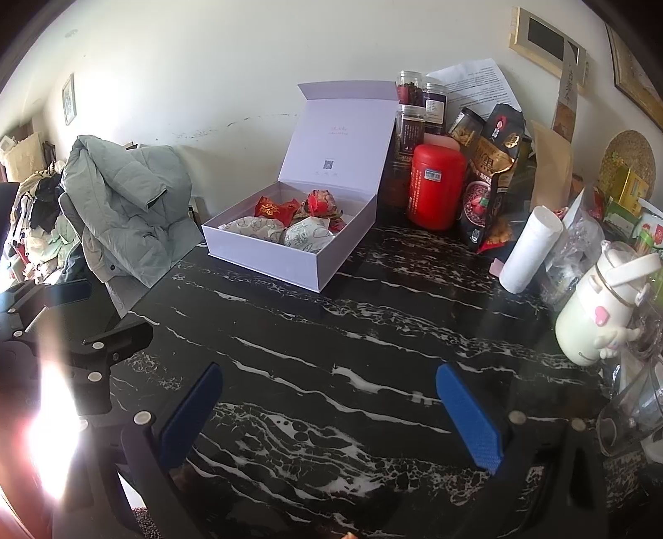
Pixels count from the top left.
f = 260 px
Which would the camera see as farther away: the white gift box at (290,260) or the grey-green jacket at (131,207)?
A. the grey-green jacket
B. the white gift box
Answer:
A
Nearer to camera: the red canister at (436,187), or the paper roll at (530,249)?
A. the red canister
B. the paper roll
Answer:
B
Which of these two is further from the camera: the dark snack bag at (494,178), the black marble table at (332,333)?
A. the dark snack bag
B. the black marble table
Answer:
A
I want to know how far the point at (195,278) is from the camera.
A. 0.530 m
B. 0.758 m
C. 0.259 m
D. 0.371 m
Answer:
D
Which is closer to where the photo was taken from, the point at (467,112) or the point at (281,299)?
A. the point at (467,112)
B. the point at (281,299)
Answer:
B
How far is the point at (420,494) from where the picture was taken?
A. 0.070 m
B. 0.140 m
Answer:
B
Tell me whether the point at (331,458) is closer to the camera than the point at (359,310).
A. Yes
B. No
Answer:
A
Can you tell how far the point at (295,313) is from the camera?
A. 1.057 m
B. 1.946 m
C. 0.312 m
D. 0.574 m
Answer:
C
